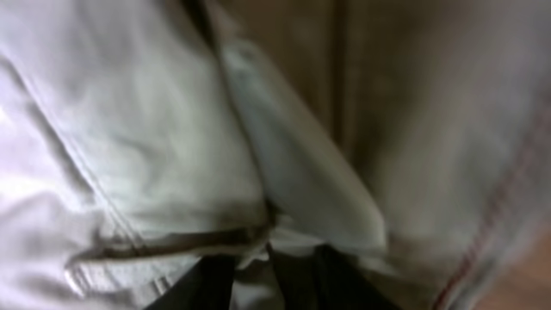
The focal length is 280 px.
**From where this photo was taken, how far away is the spot at pixel (337, 114)?**
8.3 centimetres

**If I'm looking through this camera, how far away is the spot at pixel (177, 51)?**
8.0 centimetres

**Say the depth of the spot at pixel (372, 257).**
9.7 centimetres

